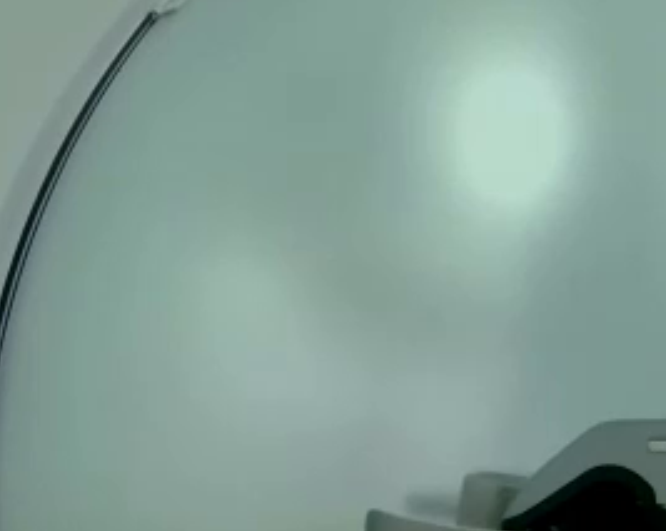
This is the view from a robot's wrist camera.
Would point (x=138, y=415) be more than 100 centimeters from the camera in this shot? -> No.
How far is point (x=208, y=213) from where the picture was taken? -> 58.7 centimeters.
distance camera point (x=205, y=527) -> 44.5 centimeters.
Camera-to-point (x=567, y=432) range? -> 51.6 centimeters.
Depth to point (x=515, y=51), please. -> 77.1 centimeters.
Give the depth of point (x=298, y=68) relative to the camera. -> 68.5 centimeters.
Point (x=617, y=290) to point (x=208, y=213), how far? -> 73.4 centimeters.
